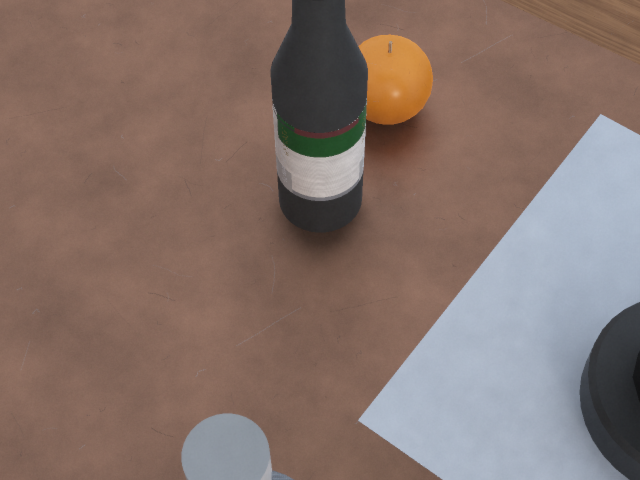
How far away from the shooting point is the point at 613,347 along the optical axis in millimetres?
688

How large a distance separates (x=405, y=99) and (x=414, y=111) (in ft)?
0.058

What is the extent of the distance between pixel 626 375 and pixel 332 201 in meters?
0.222

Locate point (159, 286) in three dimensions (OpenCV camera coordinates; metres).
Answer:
(-0.110, 0.032, 0.754)

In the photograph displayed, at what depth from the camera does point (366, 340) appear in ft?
2.397

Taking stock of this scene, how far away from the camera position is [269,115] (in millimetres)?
832

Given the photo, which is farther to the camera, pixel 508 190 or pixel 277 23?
pixel 277 23

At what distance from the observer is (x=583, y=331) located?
73.3 cm

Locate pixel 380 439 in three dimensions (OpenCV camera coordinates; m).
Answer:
(0.038, 0.126, 0.694)

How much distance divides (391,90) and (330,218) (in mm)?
103

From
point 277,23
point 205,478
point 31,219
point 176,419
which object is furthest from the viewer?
point 277,23

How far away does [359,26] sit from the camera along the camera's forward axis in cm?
87.9

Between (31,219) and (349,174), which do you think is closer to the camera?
(349,174)

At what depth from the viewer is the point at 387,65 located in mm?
779

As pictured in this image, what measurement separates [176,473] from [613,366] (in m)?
0.279

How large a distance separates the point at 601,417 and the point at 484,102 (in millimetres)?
277

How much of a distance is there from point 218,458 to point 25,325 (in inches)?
15.81

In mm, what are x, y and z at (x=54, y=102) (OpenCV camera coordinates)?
(-203, -105, 840)

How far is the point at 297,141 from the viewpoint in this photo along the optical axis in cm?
69.1

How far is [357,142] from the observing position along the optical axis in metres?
0.707

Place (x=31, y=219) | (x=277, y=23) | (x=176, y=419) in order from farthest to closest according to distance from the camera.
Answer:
(x=277, y=23)
(x=31, y=219)
(x=176, y=419)

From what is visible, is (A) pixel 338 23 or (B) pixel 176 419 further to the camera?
(B) pixel 176 419

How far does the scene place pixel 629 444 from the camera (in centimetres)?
65.4
